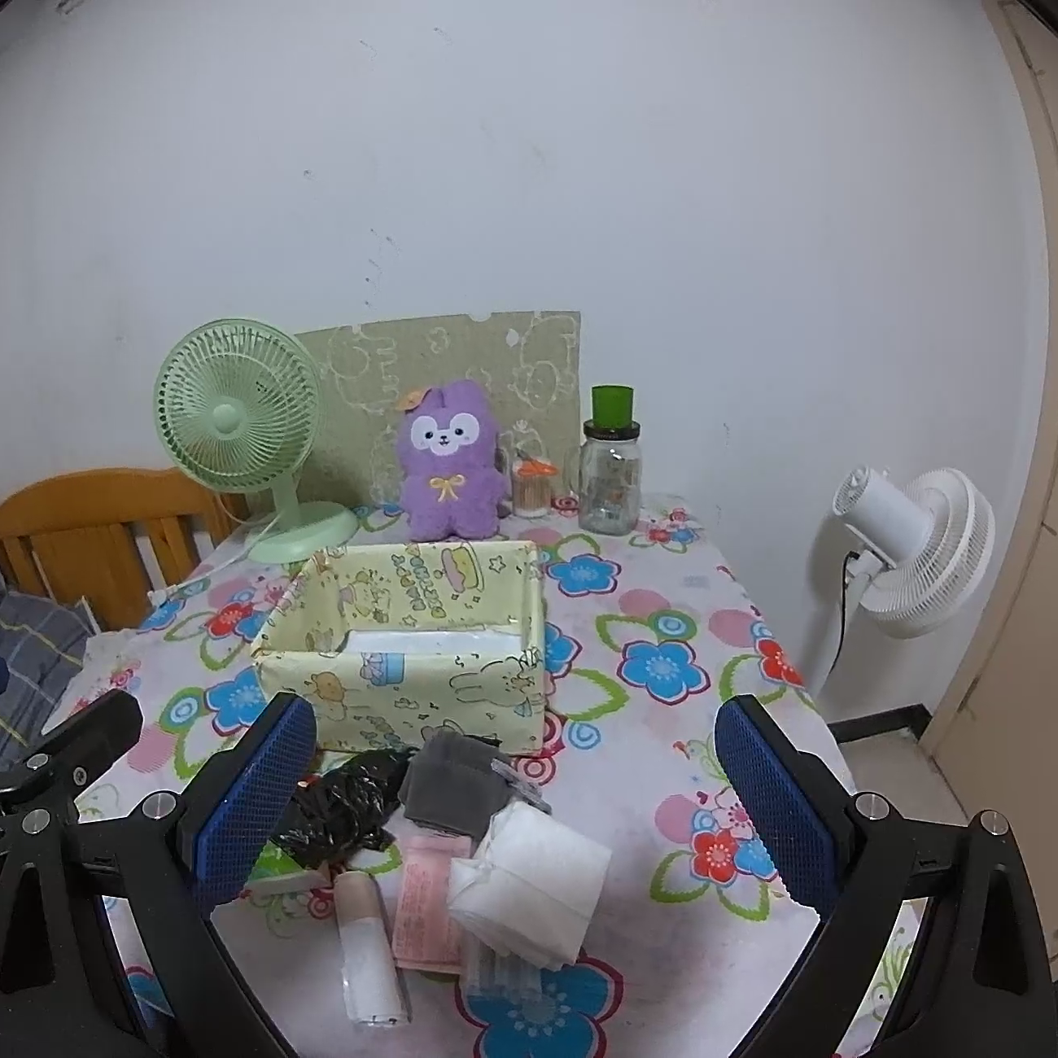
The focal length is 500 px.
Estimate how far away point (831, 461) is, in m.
0.72
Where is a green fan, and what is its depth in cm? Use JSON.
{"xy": [235, 395], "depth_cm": 47.2}
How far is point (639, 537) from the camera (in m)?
0.63
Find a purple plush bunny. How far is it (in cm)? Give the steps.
Location: (452, 487)
Endpoints: (401, 463), (494, 457)
Size in pixels = √((494 - 401)² + (463 - 457)²) = 93 px
True size ≈ 12.3 cm
Distance from the camera = focal length · true size / size in pixels = 500 · 12.3 / 93 = 66.1 cm
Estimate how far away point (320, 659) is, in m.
0.29
